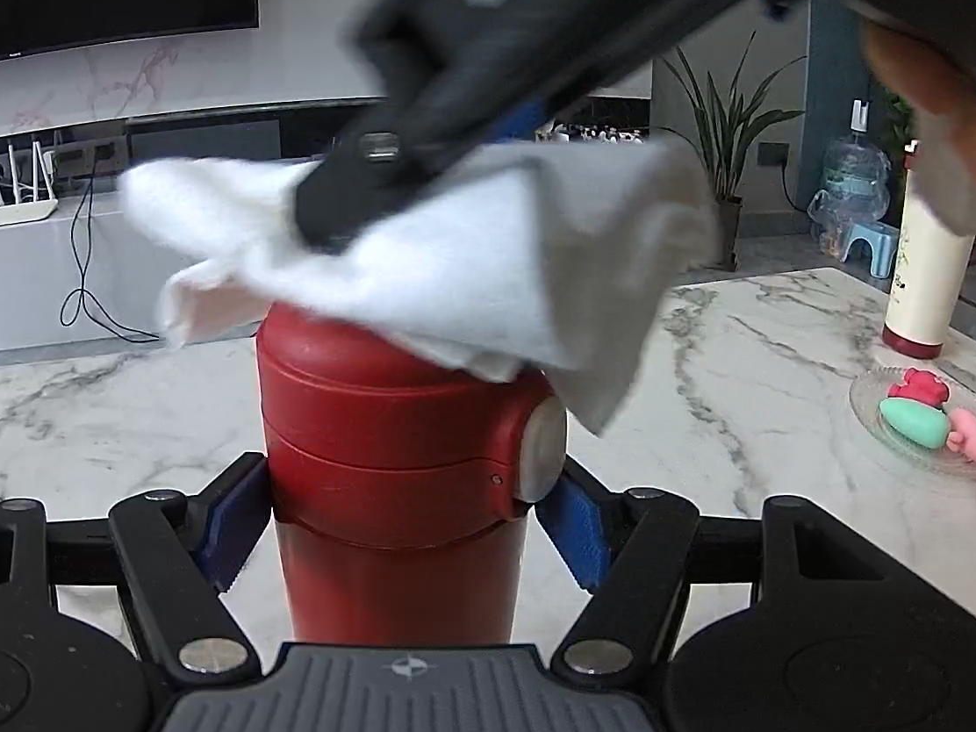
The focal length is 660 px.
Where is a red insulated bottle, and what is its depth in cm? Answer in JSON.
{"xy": [406, 469], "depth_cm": 11.4}
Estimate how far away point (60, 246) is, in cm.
135.6
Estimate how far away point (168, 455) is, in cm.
38.2
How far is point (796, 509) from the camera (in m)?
0.087
